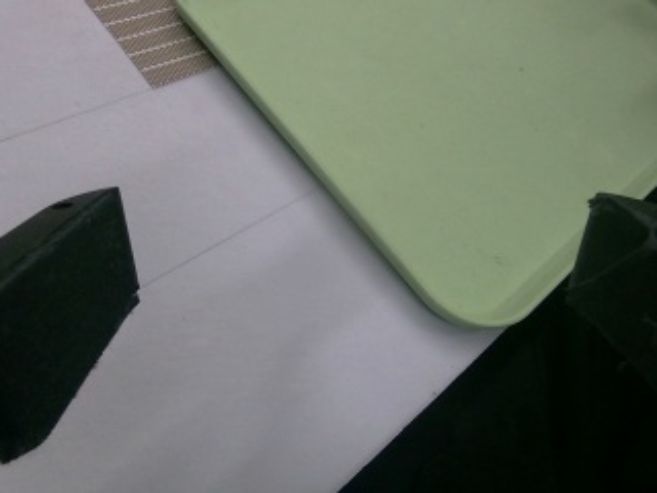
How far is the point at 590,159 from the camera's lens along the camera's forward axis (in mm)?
273

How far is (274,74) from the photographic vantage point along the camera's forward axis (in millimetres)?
244

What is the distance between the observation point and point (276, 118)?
22.5 centimetres

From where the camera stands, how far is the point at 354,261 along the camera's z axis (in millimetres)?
206

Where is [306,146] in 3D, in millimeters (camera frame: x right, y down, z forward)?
(-11, -49, 221)

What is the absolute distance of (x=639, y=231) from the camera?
7.4cm

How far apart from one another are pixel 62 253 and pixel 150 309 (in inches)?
4.40

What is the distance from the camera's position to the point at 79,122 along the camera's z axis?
0.205 m

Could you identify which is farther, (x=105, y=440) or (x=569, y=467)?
(x=569, y=467)

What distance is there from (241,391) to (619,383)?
17.4cm

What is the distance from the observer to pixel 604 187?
0.265 m

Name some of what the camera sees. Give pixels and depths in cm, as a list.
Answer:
- white table cover (93, 124): 20.6 cm
- pale green tray (460, 114): 26.5 cm

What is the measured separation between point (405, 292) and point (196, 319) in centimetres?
9.3

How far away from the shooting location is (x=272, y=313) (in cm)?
18.5

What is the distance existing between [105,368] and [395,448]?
0.112 metres

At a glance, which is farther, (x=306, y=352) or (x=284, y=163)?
(x=284, y=163)

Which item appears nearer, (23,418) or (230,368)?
(23,418)

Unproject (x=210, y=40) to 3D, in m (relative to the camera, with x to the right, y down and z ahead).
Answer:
(-0.064, -0.111, 0.239)
